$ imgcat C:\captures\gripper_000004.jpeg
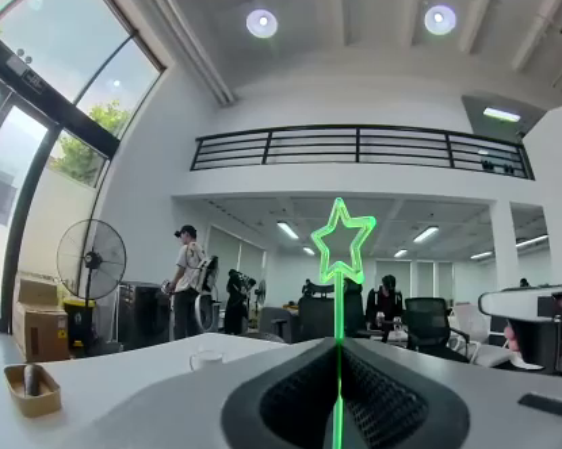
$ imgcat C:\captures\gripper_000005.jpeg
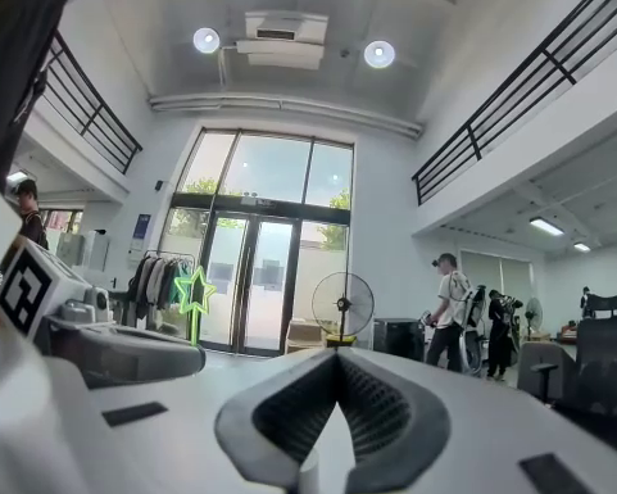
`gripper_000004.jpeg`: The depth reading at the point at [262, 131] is 12 ft.
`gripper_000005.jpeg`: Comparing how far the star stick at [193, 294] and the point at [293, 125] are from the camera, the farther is the point at [293, 125].
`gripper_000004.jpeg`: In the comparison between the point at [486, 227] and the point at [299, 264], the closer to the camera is the point at [486, 227].
